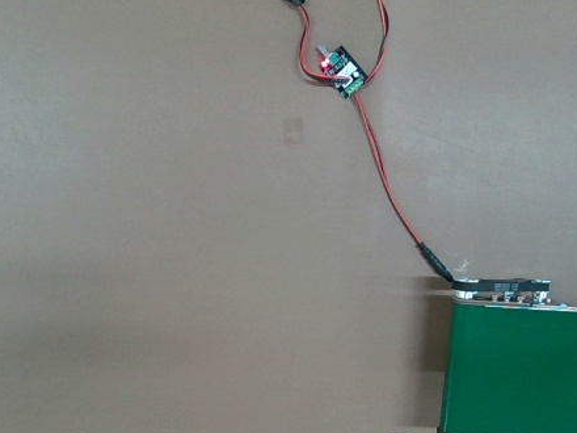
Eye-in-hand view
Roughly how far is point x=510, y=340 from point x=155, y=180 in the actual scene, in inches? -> 17.1
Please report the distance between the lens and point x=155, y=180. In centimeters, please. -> 58.6
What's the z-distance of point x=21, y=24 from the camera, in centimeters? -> 56.8
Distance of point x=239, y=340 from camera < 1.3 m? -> yes
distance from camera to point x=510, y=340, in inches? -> 21.7
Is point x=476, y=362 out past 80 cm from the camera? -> no
